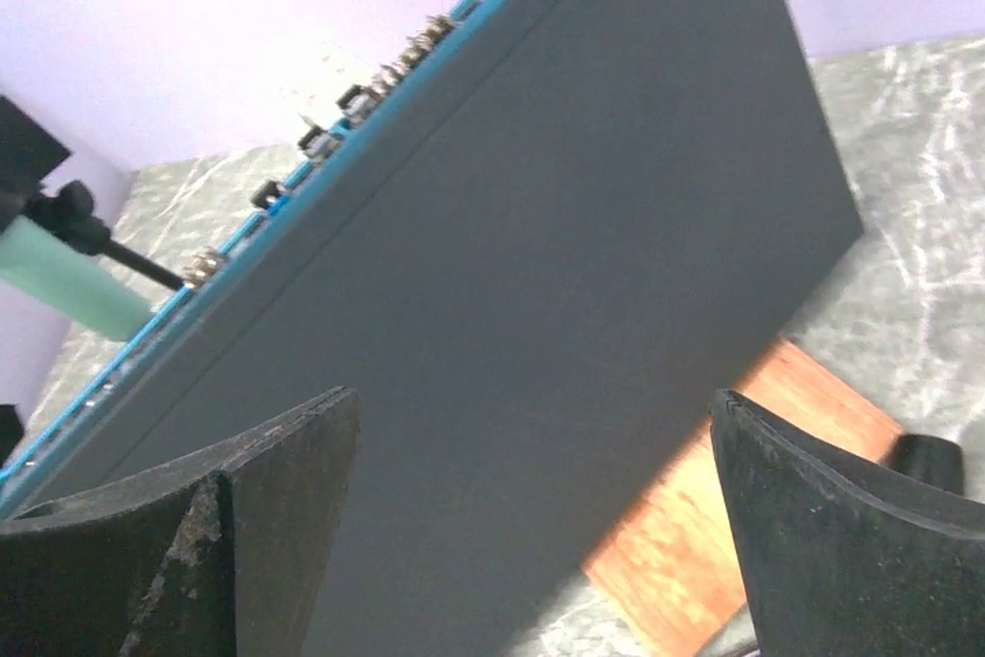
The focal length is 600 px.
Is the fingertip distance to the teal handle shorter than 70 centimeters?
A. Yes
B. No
A.
